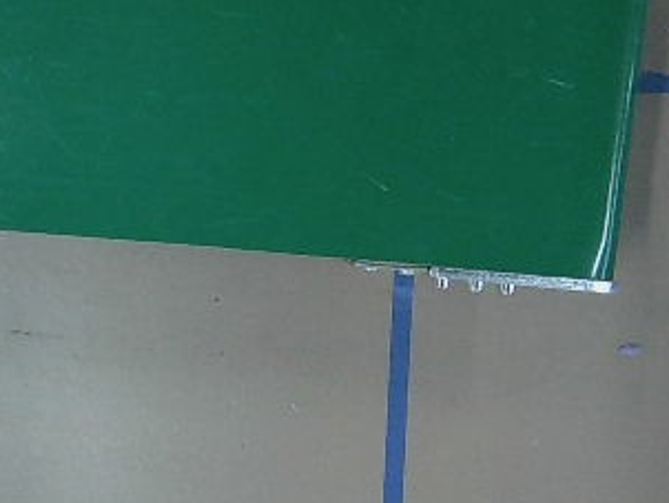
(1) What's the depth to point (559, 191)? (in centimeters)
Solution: 44.7 cm from the camera.
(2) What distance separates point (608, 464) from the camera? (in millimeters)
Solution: I'd estimate 530 mm.
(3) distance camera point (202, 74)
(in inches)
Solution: It's roughly 17.0 in from the lens.
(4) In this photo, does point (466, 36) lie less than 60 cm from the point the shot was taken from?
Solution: Yes.
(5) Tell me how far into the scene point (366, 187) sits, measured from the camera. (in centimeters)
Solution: Roughly 44.0 cm from the viewpoint.
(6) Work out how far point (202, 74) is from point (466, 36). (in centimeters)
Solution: roughly 11.2 cm
